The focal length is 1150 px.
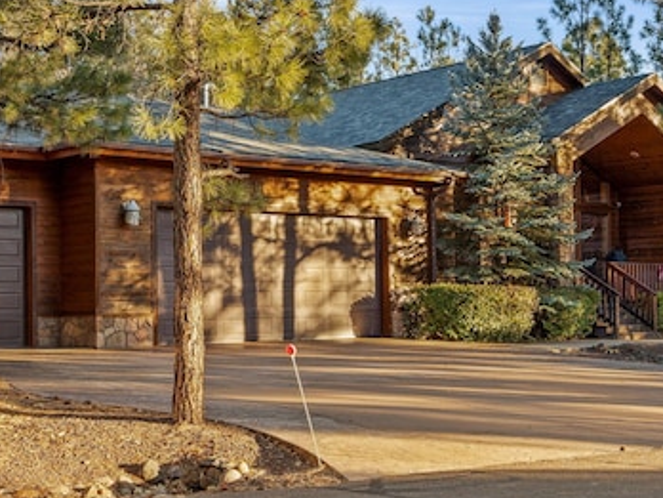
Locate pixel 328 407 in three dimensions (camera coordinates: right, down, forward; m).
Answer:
(-0.03, 1.65, 11.95)

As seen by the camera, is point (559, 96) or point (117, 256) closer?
point (117, 256)

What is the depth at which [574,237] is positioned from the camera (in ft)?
81.2

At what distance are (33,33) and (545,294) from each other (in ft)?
49.6

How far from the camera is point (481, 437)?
10.4 metres

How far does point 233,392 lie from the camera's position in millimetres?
12992

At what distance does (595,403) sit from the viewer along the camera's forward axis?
516 inches

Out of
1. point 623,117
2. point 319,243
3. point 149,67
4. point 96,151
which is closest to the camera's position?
point 149,67

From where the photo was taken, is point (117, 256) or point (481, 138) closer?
point (117, 256)

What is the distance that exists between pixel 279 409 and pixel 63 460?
10.1ft

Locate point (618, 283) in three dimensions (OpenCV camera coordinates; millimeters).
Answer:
(6636, 798, 26888)

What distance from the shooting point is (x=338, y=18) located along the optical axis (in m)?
9.72

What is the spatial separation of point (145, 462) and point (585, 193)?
962 inches

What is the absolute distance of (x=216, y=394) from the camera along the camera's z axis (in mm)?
12727

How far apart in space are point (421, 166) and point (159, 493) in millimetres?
15717

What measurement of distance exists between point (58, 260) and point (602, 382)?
9524 millimetres

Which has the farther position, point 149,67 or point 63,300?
point 63,300

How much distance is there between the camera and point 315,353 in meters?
18.5

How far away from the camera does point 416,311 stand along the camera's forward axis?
23.2m

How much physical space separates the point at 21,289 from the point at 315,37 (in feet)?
36.5

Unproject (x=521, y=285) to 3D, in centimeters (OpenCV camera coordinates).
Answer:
(398, 76, 2435)

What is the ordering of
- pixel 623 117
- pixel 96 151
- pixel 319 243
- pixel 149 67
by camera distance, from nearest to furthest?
pixel 149 67 → pixel 96 151 → pixel 319 243 → pixel 623 117

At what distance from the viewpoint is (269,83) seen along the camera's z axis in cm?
946
